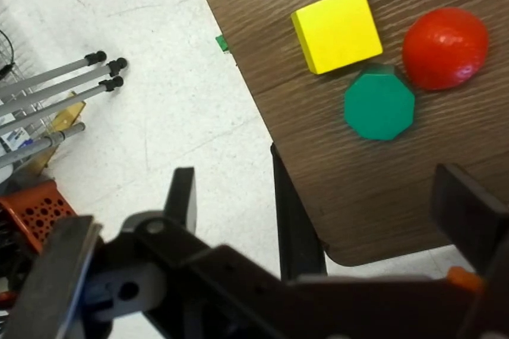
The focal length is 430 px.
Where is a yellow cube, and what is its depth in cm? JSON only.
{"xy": [334, 24], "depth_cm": 25.0}
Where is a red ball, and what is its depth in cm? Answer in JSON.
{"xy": [444, 50], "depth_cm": 22.8}
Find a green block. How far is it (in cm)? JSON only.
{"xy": [378, 101], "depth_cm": 24.2}
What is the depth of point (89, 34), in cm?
115.1
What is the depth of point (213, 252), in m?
0.10
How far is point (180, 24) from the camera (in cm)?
106.0
